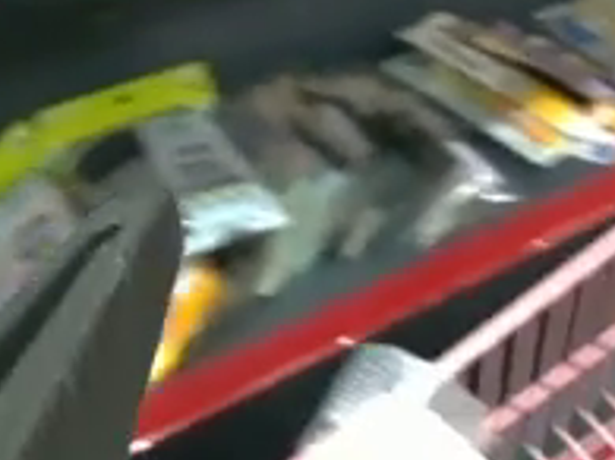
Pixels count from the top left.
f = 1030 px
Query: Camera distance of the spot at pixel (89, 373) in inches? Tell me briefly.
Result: Approximately 4.0 in.
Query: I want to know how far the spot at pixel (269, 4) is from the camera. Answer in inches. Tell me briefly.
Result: It's roughly 40.2 in from the lens.
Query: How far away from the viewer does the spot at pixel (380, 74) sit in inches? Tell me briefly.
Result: Somewhere near 42.2 in.
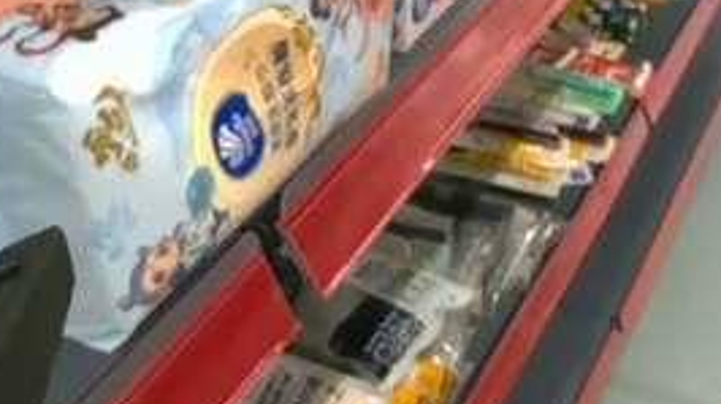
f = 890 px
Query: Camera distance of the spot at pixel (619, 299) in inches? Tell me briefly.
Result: Approximately 55.0 in.
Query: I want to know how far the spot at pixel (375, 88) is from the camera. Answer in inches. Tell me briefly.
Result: It's roughly 16.1 in from the lens.
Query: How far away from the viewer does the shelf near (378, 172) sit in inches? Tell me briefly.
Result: Somewhere near 16.1 in.
